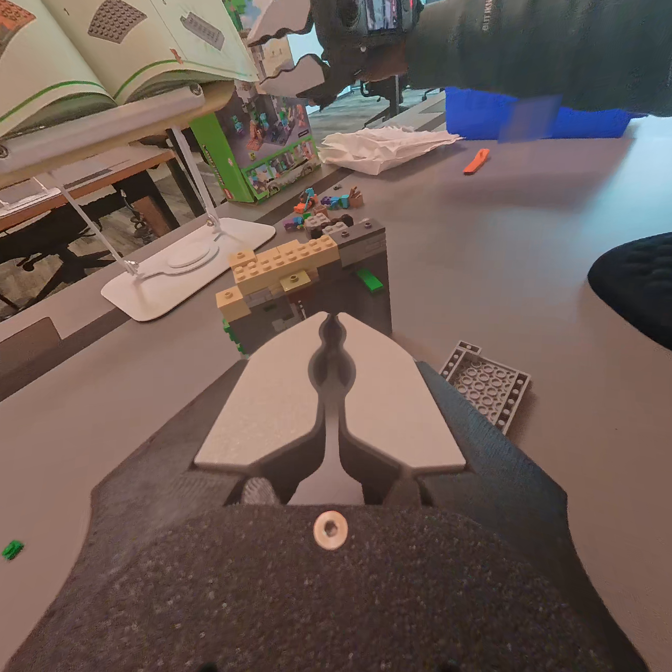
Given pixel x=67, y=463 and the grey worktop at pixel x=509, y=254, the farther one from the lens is the grey worktop at pixel x=509, y=254.
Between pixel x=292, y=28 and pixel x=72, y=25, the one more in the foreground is pixel x=72, y=25.
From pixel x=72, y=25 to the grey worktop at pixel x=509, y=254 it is 45.5 centimeters.
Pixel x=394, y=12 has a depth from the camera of 25.6 centimeters.
